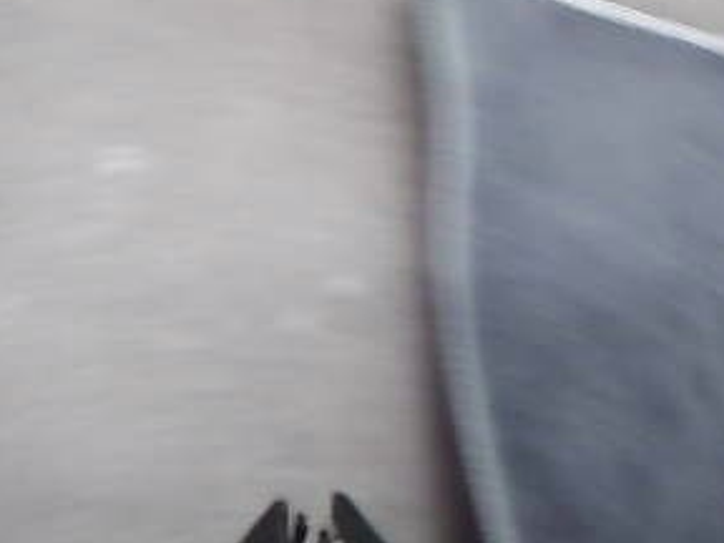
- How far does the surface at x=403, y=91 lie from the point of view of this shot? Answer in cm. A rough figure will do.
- about 39 centimeters
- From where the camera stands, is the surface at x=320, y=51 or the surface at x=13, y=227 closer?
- the surface at x=13, y=227
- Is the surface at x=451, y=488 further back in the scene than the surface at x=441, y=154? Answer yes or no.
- no
